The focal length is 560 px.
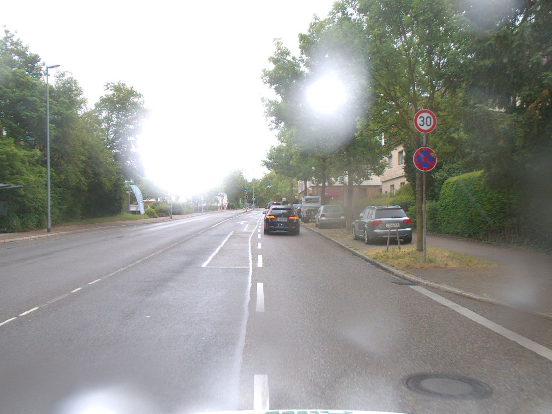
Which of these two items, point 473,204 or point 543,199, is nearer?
point 543,199

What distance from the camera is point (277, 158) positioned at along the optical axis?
172ft

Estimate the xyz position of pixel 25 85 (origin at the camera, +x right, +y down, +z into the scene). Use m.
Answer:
(-17.23, -7.95, 38.41)

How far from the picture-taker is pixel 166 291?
9961mm

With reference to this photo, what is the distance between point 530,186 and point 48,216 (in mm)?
30487

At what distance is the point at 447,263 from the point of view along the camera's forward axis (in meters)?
13.7

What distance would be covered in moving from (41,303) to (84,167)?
1573 inches

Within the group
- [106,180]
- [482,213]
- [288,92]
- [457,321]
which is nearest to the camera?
[457,321]

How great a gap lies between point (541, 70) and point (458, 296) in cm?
462

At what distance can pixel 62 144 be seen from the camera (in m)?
41.4

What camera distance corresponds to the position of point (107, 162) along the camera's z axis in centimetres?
4767

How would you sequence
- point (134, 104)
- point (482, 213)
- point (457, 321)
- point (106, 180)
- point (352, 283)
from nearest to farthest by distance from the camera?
point (457, 321) → point (352, 283) → point (482, 213) → point (106, 180) → point (134, 104)

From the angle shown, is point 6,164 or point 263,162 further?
point 263,162

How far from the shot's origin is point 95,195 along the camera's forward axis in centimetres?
5506

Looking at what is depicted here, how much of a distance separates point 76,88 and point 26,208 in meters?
10.3

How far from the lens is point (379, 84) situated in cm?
1604

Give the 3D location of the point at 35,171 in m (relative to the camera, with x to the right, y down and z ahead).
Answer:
(-16.40, -2.26, 38.00)

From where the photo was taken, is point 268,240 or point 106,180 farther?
point 106,180

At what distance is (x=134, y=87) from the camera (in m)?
53.5

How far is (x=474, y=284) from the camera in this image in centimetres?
1080

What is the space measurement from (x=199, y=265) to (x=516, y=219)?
7963 millimetres

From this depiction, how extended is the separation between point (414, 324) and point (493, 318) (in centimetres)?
142

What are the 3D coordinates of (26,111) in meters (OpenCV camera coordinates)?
(-17.30, -6.34, 38.76)
